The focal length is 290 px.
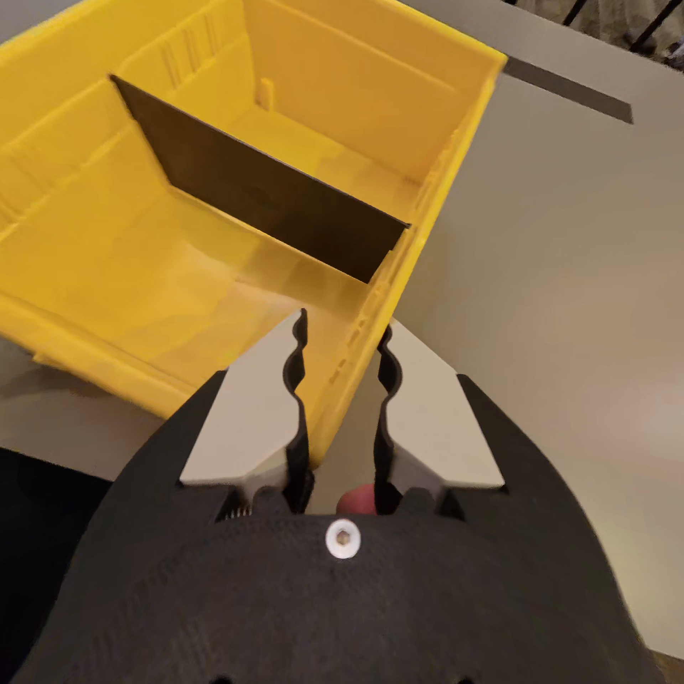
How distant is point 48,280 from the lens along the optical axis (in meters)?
0.179

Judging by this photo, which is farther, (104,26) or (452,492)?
(104,26)

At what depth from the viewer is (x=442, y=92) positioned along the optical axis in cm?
21.2

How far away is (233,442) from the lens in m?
0.071

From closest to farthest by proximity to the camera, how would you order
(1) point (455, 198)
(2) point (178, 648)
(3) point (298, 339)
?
(2) point (178, 648) < (3) point (298, 339) < (1) point (455, 198)

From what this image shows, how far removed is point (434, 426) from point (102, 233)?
246mm

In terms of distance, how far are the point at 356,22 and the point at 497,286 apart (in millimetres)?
226

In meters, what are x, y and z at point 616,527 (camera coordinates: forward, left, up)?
(0.205, -0.196, -0.132)

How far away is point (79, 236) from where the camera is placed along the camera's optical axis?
0.608 feet

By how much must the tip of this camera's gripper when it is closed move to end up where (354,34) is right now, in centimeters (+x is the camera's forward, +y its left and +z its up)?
(5.4, -0.9, 20.8)

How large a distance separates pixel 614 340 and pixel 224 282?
1.117 ft

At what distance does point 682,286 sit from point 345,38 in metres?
0.395

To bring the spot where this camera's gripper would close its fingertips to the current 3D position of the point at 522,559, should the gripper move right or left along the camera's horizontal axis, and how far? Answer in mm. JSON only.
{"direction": "right", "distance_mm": 29}

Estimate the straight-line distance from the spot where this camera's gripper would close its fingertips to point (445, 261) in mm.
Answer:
156

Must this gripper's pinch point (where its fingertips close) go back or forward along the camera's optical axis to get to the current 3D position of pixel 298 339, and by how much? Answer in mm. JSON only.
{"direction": "back", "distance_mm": 34}

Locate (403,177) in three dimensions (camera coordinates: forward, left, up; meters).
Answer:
(0.275, -0.059, 0.157)

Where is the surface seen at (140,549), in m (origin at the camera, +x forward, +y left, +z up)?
(0.051, 0.036, -0.037)

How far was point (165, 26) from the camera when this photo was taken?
0.181 meters

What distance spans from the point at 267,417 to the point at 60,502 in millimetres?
248

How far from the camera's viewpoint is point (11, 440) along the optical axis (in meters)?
0.168

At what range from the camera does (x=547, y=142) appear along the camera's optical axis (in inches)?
13.57

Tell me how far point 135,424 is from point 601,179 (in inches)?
20.51

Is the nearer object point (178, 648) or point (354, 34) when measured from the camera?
point (178, 648)

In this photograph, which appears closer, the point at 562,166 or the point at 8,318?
the point at 8,318

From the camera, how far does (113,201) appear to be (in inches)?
7.72

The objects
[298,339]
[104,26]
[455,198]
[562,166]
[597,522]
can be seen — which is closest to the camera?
[298,339]

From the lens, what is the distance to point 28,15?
28.4 centimetres
